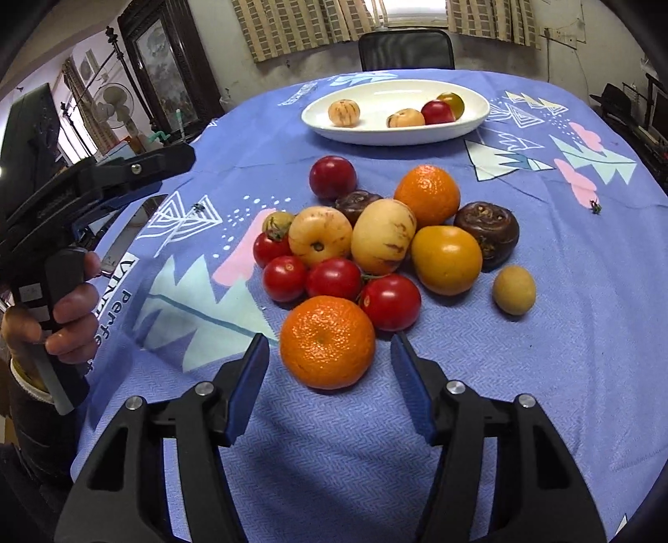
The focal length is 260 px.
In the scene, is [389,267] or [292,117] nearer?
[389,267]

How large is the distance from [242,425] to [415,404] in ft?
0.199

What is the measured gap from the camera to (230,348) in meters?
0.146

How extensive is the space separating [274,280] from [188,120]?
1825 millimetres

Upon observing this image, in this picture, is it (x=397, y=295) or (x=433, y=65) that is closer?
(x=397, y=295)

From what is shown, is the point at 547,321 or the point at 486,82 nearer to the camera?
the point at 547,321

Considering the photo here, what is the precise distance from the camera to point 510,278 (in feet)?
0.370

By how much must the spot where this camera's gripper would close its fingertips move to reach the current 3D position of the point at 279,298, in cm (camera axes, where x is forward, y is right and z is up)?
(2.3, -3.2, 2.1)

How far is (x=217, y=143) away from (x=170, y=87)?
4.905ft

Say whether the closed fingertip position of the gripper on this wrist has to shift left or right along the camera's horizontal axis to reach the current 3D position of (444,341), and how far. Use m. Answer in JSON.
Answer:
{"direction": "right", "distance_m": 0.059}

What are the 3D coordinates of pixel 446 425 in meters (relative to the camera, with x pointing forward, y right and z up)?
(0.060, 0.034, -0.045)

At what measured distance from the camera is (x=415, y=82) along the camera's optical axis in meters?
0.331

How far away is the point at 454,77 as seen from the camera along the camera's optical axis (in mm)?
399

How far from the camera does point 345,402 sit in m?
0.116

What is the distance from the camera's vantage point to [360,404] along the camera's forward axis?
0.114 m

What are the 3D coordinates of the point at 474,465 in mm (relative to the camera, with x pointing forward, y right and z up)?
(42, 35, -47)

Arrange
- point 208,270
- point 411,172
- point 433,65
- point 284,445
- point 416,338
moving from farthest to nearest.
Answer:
point 433,65, point 208,270, point 411,172, point 416,338, point 284,445

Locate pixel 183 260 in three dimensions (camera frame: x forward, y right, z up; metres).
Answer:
(0.219, -0.142, 0.012)

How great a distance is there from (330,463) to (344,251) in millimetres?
119

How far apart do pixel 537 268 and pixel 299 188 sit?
219 millimetres

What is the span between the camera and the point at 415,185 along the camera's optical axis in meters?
0.148

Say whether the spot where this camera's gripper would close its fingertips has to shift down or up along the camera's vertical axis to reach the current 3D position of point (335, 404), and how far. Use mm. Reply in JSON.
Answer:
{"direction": "down", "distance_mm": 29}

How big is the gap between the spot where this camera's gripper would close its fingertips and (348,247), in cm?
5.9

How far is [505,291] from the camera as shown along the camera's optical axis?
11.3 cm

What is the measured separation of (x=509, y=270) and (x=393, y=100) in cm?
36.0

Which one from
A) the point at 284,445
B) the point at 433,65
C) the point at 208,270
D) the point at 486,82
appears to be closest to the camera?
the point at 284,445

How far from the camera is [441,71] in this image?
1.432 ft
